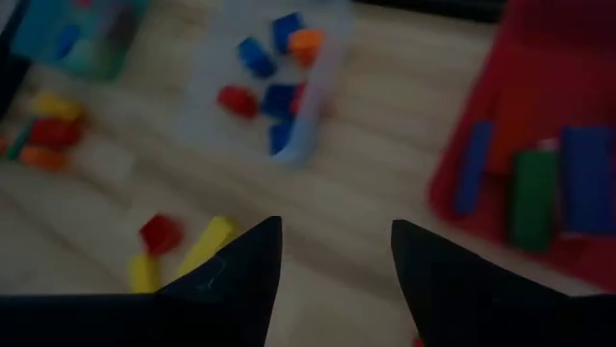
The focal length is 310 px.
Q: How far is the surface at [284, 70] from me, looking through this camera?
A: 0.34 meters B: 0.75 meters
A: A
Q: Range to the surface at [202, 277]?
A: 0.29 meters B: 0.11 meters C: 0.17 meters D: 0.06 meters
A: D
Q: Now determine: the surface at [112, 274] or the surface at [571, 291], which is farther from the camera?
A: the surface at [571, 291] B: the surface at [112, 274]
A: B
Q: Distance of the surface at [527, 19] from the lens?
A: 0.39 meters B: 0.24 meters
A: B
Q: Range to the surface at [133, 168]?
A: 0.08 meters B: 0.18 meters C: 0.39 meters D: 0.83 meters
A: C
Q: Work out how far the surface at [177, 122] is from the camera's viewpoint.
A: 0.17 meters B: 0.38 meters
A: B
